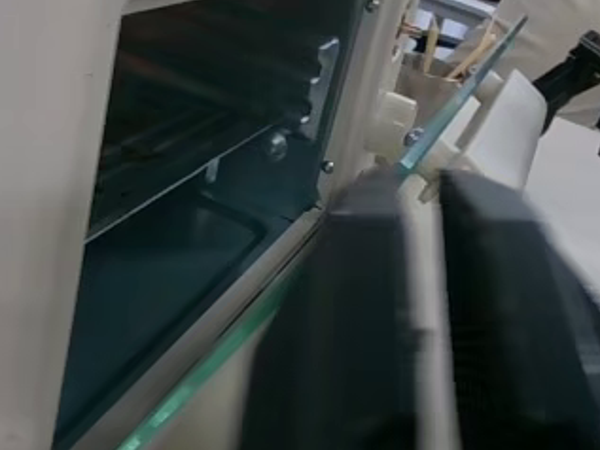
(1) Give the depth of pixel (89, 27) relative to the camera. Report lengths in inches.
Solution: 5.0 inches
(2) Guess how far pixel (31, 157) is from the lens. Report lengths in inches.
Solution: 5.5 inches
(3) So how far away from us is pixel (510, 294) in this picture? Report lengths in inches.
Solution: 2.7 inches
